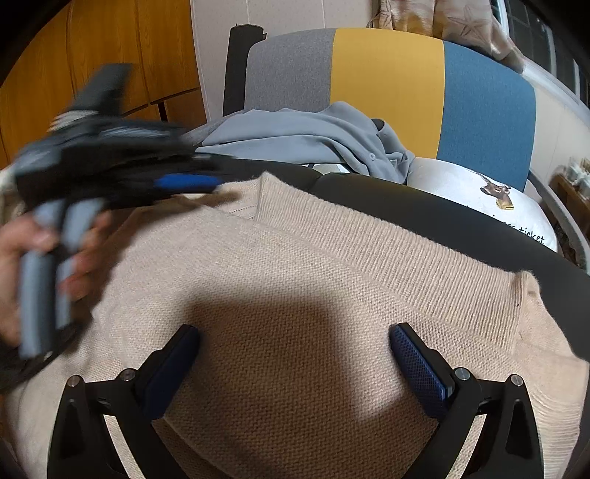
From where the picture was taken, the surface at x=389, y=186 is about 25.1 centimetres away.
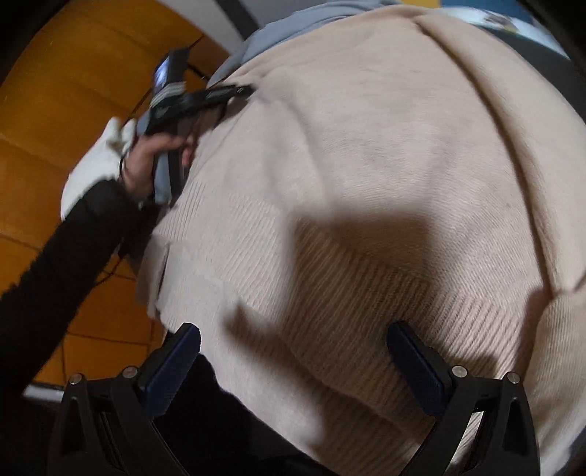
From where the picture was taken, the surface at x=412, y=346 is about 8.1 centimetres away.
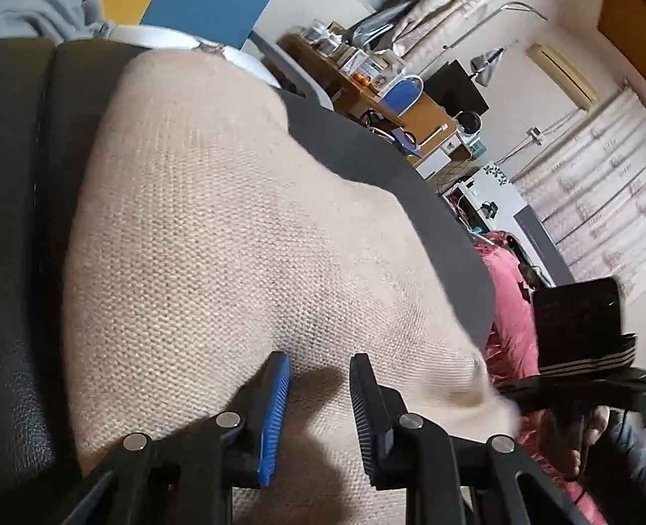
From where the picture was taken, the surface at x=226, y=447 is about 6.5 centimetres away.
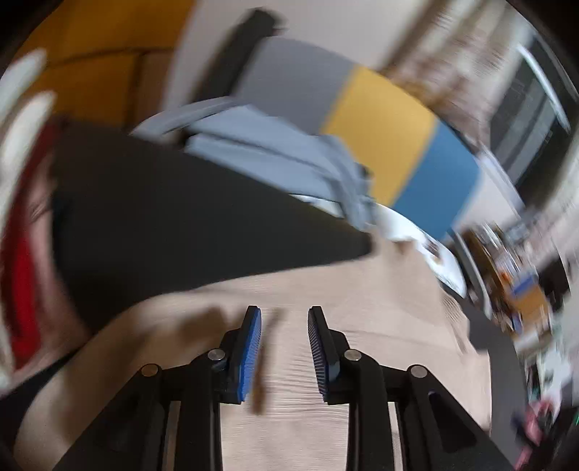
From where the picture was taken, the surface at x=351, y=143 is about 72.0 centimetres away.
